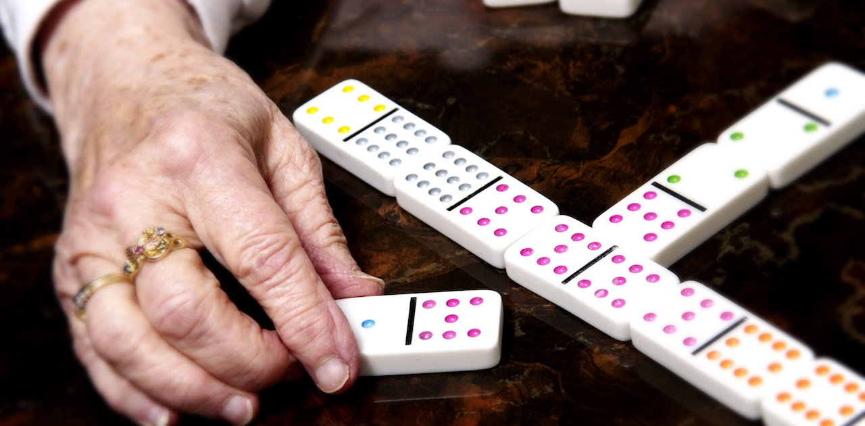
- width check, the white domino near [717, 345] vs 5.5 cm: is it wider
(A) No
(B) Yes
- A
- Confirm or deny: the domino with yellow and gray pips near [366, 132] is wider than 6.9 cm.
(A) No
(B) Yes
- A
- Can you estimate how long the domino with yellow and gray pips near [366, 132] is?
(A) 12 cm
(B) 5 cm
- B
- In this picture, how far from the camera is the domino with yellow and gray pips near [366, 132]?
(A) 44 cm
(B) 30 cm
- A
